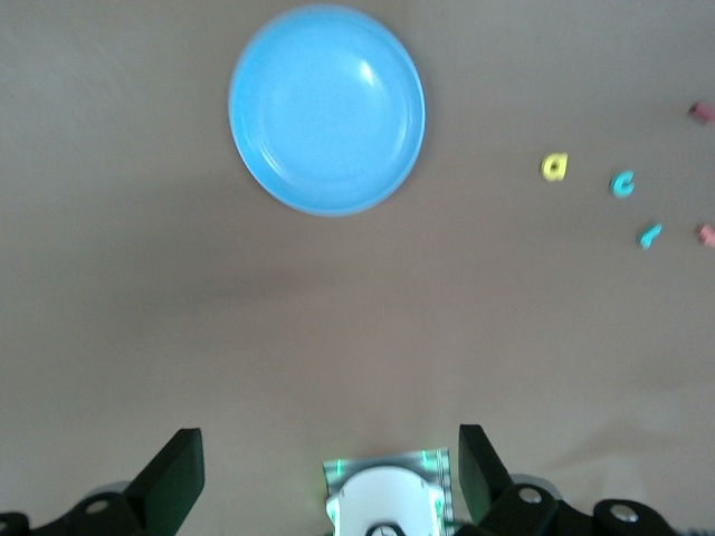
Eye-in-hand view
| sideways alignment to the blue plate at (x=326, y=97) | left by 1.0 in |
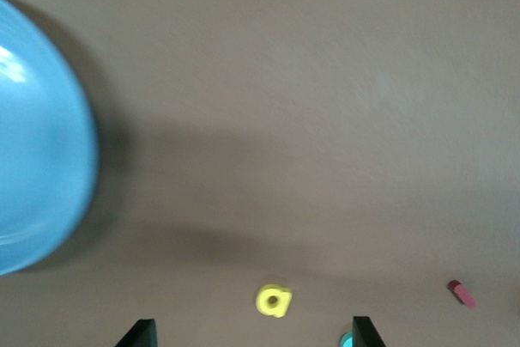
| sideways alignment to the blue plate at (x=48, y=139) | left by 5.9 in |
